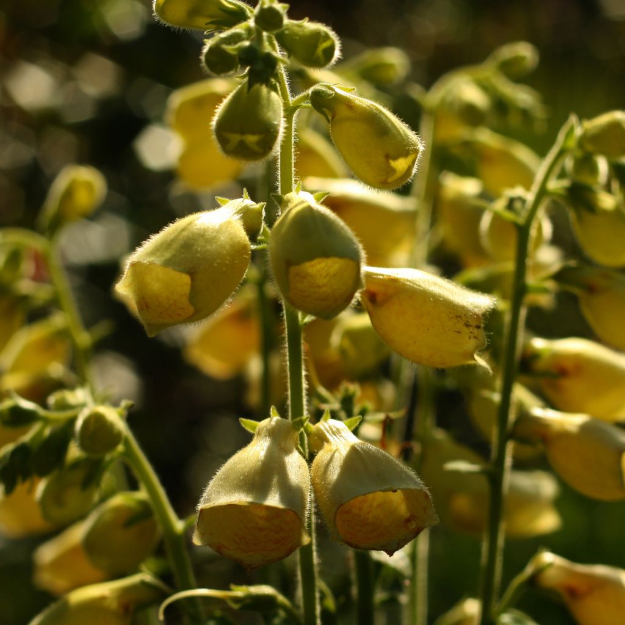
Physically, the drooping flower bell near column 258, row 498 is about 37mm in length.
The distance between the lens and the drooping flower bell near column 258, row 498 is 342mm.
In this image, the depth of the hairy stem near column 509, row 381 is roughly 444mm.
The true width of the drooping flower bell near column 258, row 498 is 25mm.
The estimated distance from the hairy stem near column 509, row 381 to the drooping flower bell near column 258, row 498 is 128mm.
